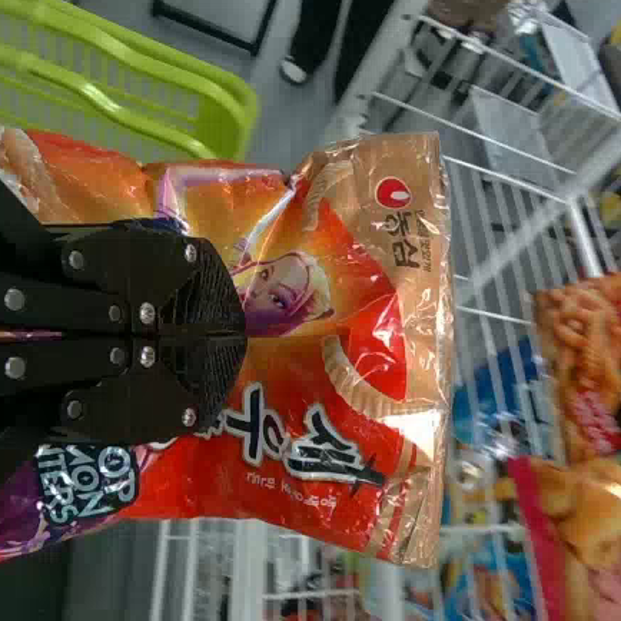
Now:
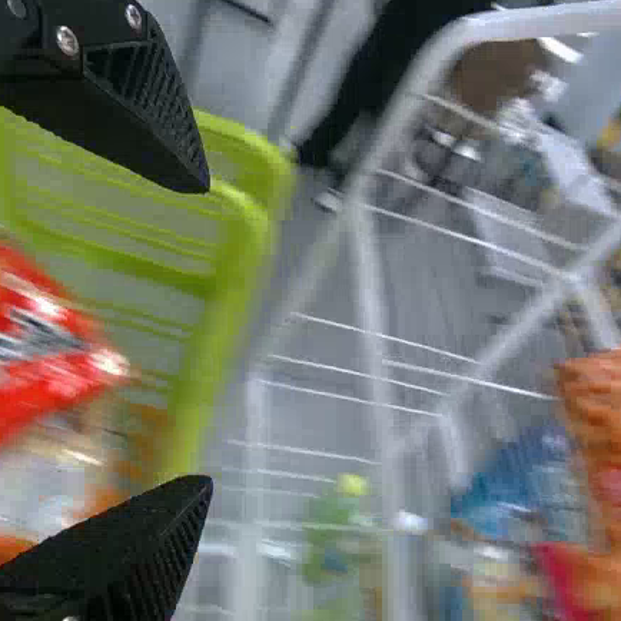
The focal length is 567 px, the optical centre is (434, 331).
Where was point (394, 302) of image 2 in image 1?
hidden
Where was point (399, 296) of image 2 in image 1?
hidden
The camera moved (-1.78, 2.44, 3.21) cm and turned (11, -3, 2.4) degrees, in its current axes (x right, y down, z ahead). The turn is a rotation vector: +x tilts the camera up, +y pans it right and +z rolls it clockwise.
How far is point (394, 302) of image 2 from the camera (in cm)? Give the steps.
Same point in image 1: hidden, so can't triangulate
Estimated depth ≈ 193.0 cm
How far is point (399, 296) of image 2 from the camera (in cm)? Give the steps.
Same point in image 1: hidden, so can't triangulate
Estimated depth ≈ 195.6 cm
